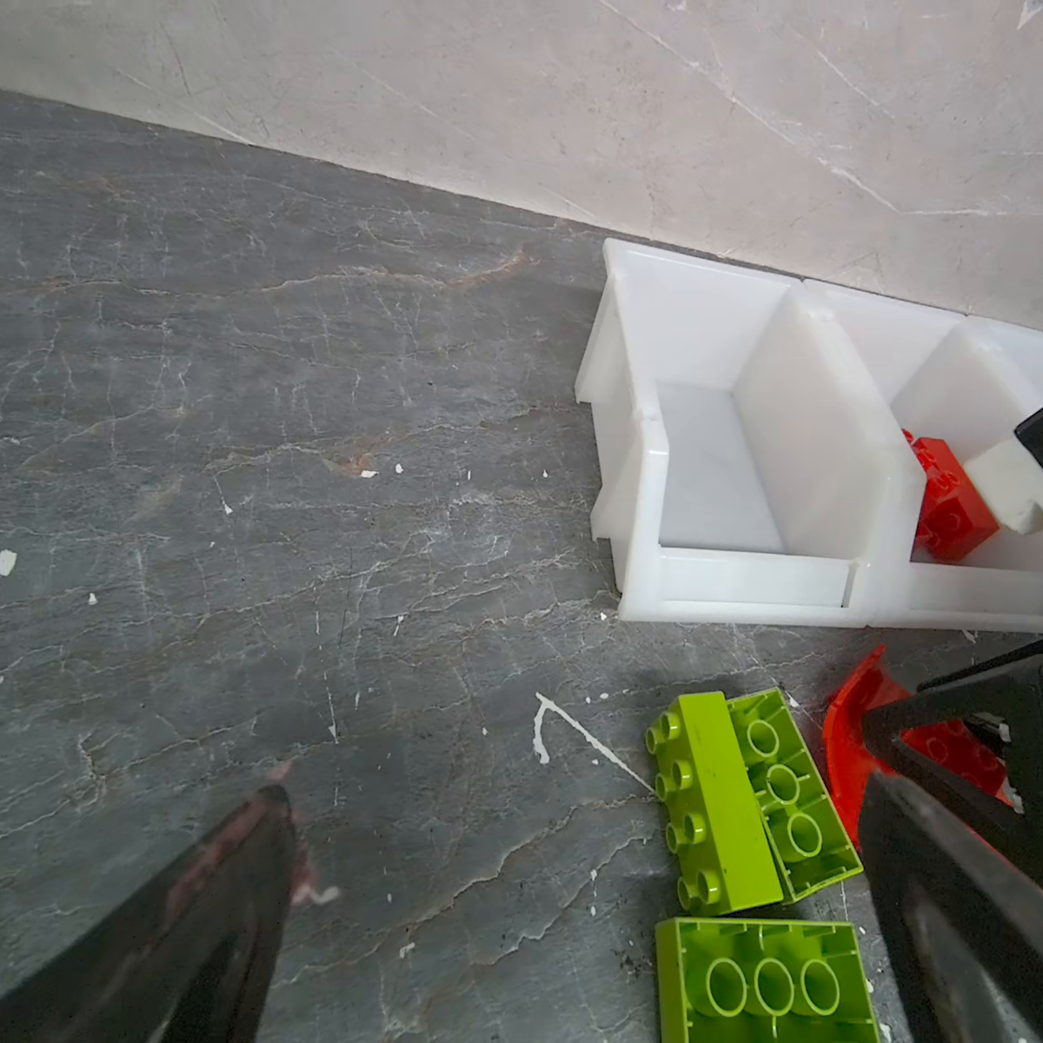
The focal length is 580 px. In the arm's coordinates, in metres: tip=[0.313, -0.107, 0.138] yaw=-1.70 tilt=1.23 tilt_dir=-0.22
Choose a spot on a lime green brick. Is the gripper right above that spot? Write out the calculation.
Lime green brick: at (753, 979)
Going straight down, the gripper lands at: (484, 952)
Offset right in the picture ≈ 0.080 m
Offset up in the picture ≈ -0.008 m
Picture right, in the arm's axes = (cos(yaw), sin(yaw)) = (cos(-1.70), sin(-1.70)) = (-0.129, -0.992)
Picture up, in the arm's axes = (-sin(yaw), cos(yaw)) = (0.992, -0.129)
Move = offset right × picture right + offset up × picture up = 0.080 × (-0.129, -0.992) + (-0.008) × (0.992, -0.129) = (-0.018, -0.078) m
New position = tip + move = (0.313, -0.107) + (-0.018, -0.078) = (0.295, -0.185) m
Distance to move = √((-0.018)² + (-0.078)²) = 0.080 m
Lined up (within 0.02 m)? 0.080 ≥ 0.02, so no
